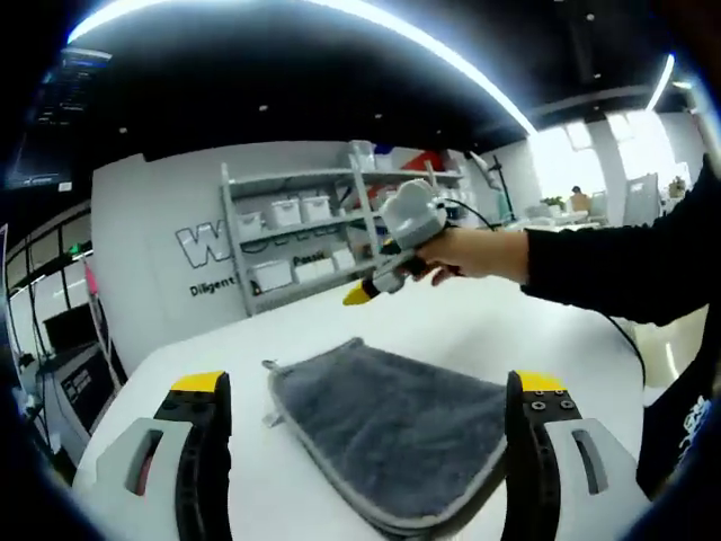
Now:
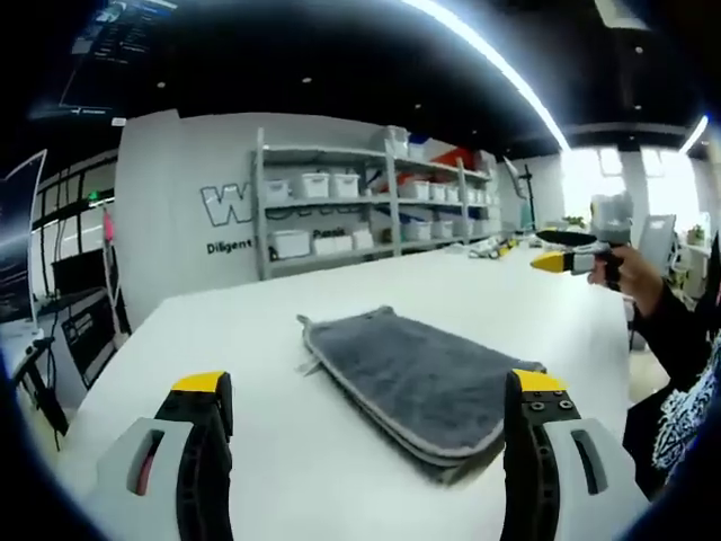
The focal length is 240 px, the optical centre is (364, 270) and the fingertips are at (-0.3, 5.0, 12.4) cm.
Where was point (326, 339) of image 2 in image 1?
[288, 386]
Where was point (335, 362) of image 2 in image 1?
[294, 413]
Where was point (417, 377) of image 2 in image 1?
[380, 425]
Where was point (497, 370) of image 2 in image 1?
[474, 407]
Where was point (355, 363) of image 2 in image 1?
[314, 413]
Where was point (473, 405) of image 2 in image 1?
[441, 460]
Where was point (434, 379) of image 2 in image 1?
[399, 427]
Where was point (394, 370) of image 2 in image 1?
[356, 418]
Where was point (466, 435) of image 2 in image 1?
[431, 500]
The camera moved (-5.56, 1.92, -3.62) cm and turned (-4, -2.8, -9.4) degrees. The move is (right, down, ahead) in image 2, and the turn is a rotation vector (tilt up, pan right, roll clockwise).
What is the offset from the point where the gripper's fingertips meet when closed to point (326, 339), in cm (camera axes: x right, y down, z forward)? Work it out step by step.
In image 1: (288, 386)
Lens distortion: too large to triangulate
Depth by eye ≈ 33.7 cm
Right of the camera ≈ -5.6 cm
Down from the camera ≈ 10.2 cm
From the fingertips = (right, down, depth) - fingertips = (-5.6, 10.2, 33.7) - (-0.3, 5.0, 12.4) = (-5.3, 5.2, 21.3) cm
Between the fingers? no
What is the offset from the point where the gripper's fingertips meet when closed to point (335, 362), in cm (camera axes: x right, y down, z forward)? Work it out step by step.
In image 1: (294, 413)
Lens distortion: too large to triangulate
Depth by eye ≈ 27.9 cm
Right of the camera ≈ -3.6 cm
Down from the camera ≈ 11.4 cm
From the fingertips = (right, down, depth) - fingertips = (-3.6, 11.4, 27.9) - (-0.3, 5.0, 12.4) = (-3.3, 6.4, 15.5) cm
Between the fingers? no
